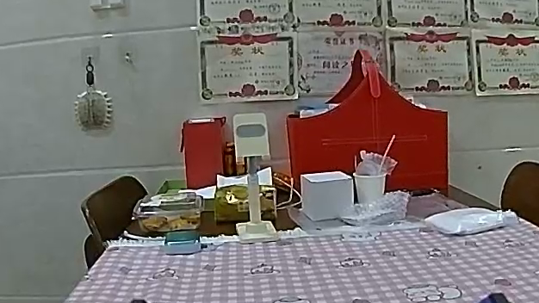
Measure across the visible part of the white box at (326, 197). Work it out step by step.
True size: about 11.2 cm
Endpoints: (301, 198), (353, 196)
Size in pixels = sqrt((353 - 301)^2 + (198 - 196)^2) = 52 px
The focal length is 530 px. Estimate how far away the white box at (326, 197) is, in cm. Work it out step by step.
Depth = focal length * true size / size in pixels = 530 * 11.2 / 52 = 114.2 cm
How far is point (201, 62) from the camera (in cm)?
144.3
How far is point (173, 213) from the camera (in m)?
1.087
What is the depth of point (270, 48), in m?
1.463
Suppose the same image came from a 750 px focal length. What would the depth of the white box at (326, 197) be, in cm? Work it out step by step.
Depth = focal length * true size / size in pixels = 750 * 11.2 / 52 = 161.5 cm
